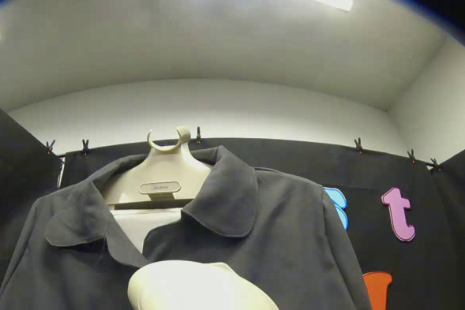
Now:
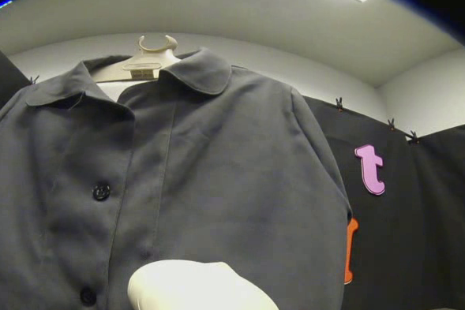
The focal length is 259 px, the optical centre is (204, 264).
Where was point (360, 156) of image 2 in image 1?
[387, 203]
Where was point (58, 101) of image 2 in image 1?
[80, 244]
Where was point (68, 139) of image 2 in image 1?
[103, 300]
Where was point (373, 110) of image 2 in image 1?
[391, 143]
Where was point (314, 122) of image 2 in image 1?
[346, 241]
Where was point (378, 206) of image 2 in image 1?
[409, 252]
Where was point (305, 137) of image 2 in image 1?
[339, 272]
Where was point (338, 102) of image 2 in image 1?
[357, 143]
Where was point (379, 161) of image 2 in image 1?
[406, 203]
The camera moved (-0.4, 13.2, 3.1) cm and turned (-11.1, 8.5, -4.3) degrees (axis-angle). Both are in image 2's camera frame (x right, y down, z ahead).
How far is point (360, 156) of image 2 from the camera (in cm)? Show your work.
Match in image 1: (387, 203)
Lens distortion: too large to triangulate
Depth ≈ 99.8 cm
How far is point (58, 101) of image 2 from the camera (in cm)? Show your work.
Match in image 1: (80, 244)
Lens distortion: too large to triangulate
Depth ≈ 20.7 cm
